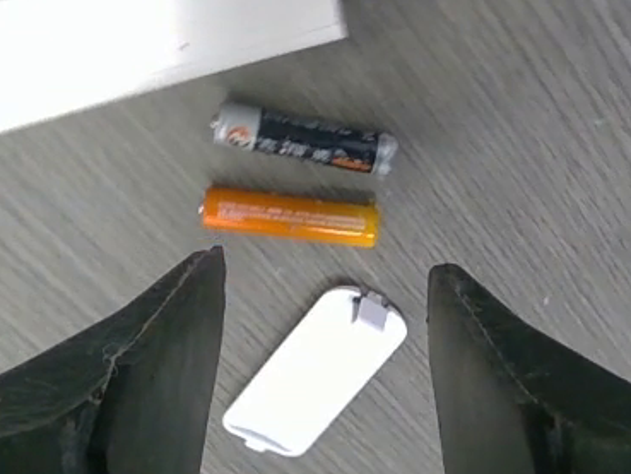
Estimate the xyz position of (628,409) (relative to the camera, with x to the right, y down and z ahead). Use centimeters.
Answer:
(3.1, 1.7, 7.3)

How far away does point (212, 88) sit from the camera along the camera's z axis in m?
0.17

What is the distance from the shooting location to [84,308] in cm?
20.3

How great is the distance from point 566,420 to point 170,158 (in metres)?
0.13

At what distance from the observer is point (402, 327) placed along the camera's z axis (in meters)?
0.20

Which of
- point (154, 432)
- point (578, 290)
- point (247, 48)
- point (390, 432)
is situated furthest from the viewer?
point (390, 432)

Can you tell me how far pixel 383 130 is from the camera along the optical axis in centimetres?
17.8

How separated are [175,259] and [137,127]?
1.48 inches

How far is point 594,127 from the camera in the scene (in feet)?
0.59

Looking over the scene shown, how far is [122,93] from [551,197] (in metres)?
0.11

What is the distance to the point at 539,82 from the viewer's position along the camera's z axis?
0.566 feet

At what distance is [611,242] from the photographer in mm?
195

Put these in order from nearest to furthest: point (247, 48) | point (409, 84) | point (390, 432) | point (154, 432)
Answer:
point (154, 432) → point (247, 48) → point (409, 84) → point (390, 432)

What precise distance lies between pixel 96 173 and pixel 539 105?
10.9cm

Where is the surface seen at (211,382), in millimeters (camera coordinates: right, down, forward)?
(-19, 26, 137)

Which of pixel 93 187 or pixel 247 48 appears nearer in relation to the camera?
pixel 247 48

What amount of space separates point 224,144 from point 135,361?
96mm

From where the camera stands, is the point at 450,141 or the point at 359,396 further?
the point at 359,396

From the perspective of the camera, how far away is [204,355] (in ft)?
0.43

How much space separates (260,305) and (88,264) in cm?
4.7

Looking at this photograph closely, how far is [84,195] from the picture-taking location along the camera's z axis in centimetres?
18.6

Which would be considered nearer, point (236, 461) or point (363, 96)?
point (363, 96)

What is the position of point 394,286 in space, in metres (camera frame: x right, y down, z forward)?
(0.021, 0.013, 0.201)
